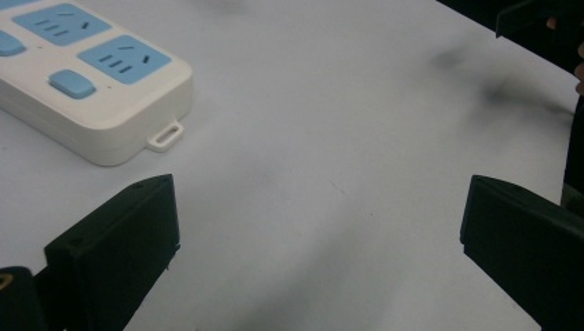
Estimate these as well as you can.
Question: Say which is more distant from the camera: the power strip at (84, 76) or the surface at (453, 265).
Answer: The surface at (453, 265).

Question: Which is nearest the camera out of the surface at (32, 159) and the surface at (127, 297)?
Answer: The surface at (127, 297).

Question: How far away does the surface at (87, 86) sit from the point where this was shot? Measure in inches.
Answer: 5.6 inches.

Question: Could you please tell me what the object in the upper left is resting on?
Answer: A plain, pale grey surface

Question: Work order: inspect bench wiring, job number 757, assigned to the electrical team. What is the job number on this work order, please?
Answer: 757

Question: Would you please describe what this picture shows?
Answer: A white and blue power strip lies on a pale surface, with two dark gripper jaws at the lower corners and part of a hand at the upper right edge.

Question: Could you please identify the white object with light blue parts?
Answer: A power strip

